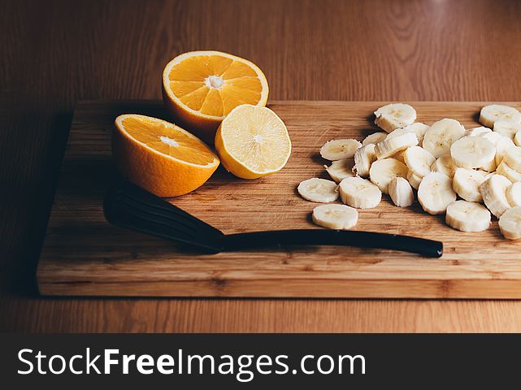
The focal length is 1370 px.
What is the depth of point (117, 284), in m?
0.87
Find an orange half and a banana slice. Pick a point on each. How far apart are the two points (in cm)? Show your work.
Orange half: pixel (210, 88), depth ≈ 96.8 cm
Banana slice: pixel (335, 216), depth ≈ 90.5 cm
Difference across the image ≈ 12.3 cm
Depth difference = 96.8 − 90.5 = 6.3 cm
Distance = √(difference across the image² + depth difference²) = √(12.3² + 6.3²) = 13.8 cm
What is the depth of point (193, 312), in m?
0.87
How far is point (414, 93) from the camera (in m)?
1.10
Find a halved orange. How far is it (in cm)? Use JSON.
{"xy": [161, 155], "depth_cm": 89.6}
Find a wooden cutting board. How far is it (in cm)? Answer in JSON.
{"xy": [267, 203], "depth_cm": 92.8}
